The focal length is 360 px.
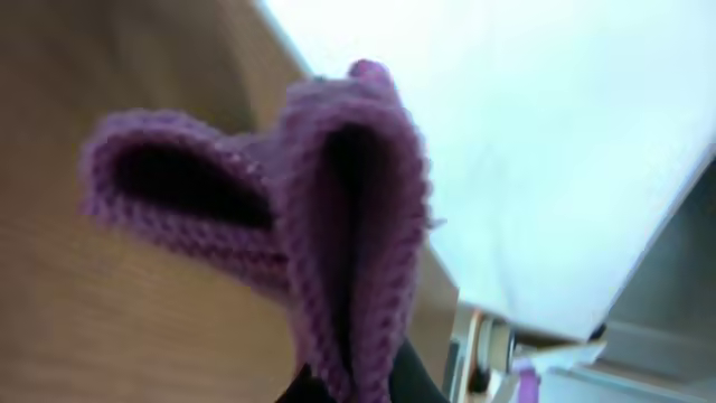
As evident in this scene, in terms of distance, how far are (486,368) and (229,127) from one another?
1.330m

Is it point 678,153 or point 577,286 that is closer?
point 678,153

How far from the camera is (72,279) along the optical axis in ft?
0.649

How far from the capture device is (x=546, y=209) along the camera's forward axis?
547mm

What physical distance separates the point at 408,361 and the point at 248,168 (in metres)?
0.046

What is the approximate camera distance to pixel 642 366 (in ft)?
5.695

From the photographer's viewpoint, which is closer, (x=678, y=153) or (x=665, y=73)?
(x=665, y=73)

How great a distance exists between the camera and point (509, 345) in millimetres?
1298

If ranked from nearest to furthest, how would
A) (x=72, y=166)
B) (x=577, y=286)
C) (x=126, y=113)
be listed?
1. (x=72, y=166)
2. (x=126, y=113)
3. (x=577, y=286)

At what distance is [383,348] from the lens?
0.217ft

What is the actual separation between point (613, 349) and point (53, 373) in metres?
2.164

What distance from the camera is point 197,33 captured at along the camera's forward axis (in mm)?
253

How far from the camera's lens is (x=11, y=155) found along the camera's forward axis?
17.2 centimetres

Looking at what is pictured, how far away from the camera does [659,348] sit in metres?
1.631

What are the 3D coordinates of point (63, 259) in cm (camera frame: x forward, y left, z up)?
(19.4, 16.0, -3.1)

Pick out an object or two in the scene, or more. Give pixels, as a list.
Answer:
- cloth (335,213)

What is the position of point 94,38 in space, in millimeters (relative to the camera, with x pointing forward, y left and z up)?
(198, 147, 90)

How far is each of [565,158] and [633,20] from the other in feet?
0.602
